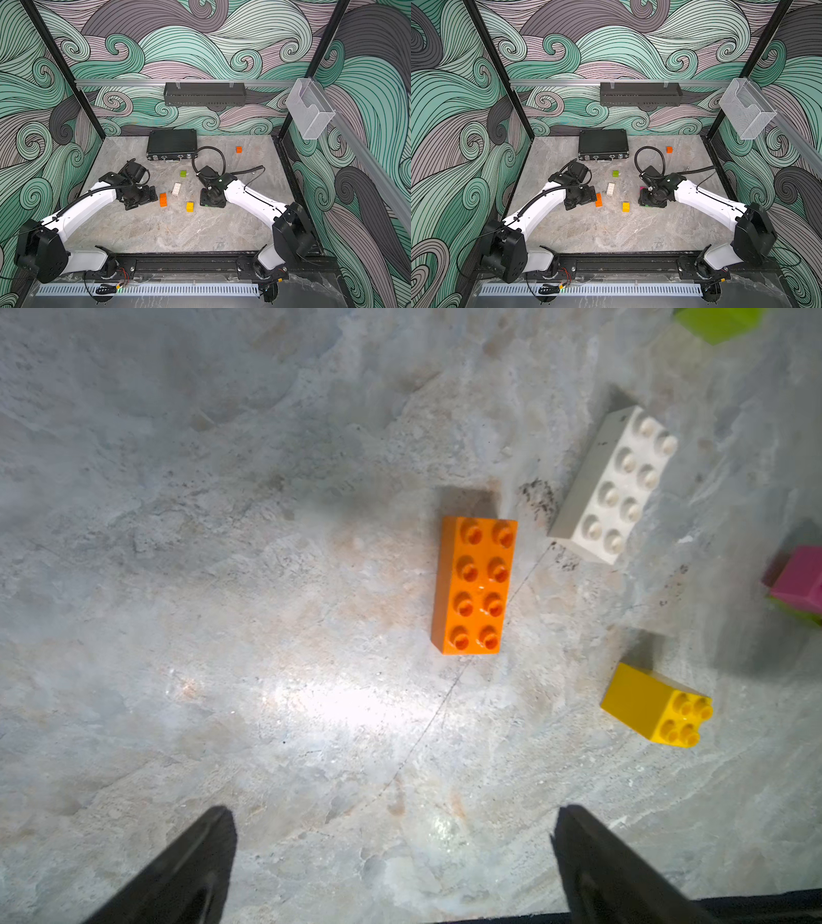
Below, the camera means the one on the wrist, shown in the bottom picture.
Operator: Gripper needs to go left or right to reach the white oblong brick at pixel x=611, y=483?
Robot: right
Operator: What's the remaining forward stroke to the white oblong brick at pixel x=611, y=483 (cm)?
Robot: about 11.9 centimeters
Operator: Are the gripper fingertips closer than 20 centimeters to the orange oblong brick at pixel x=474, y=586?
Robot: yes
